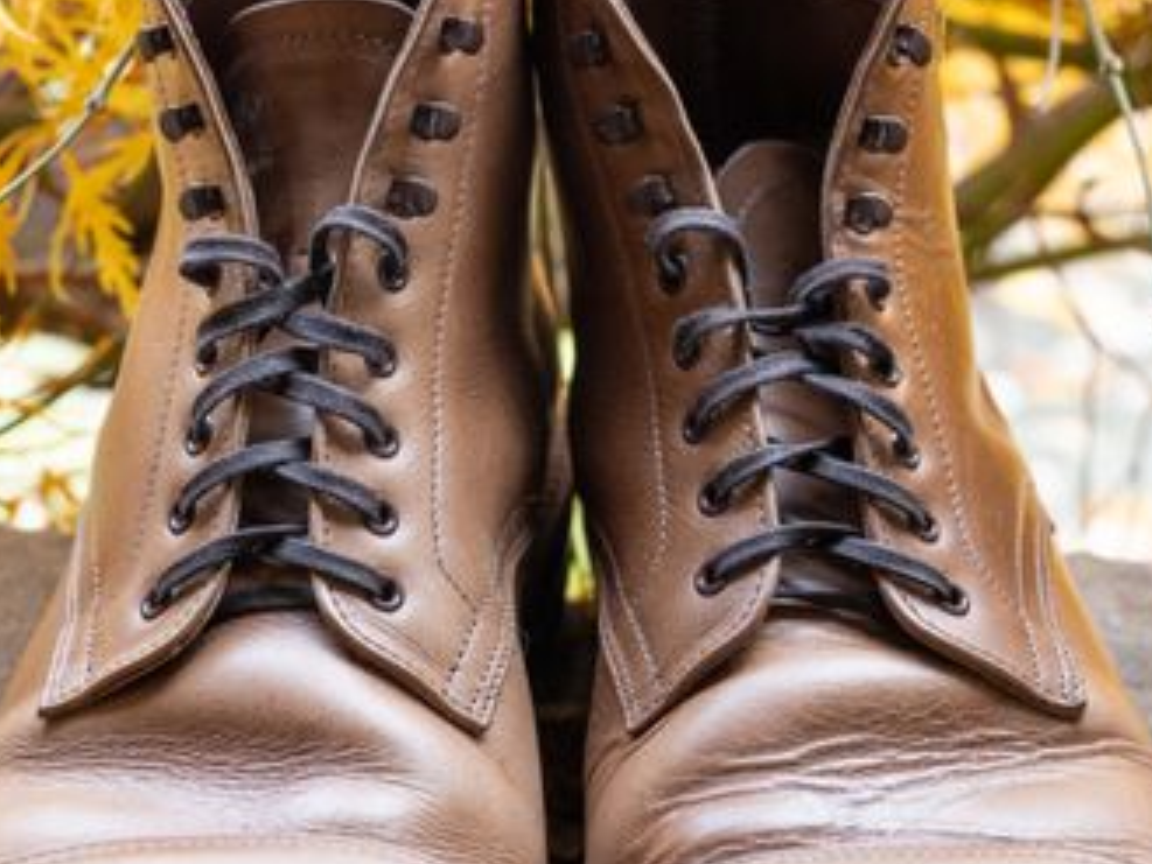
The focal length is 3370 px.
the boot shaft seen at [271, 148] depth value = 64 cm
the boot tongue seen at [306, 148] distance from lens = 64 cm
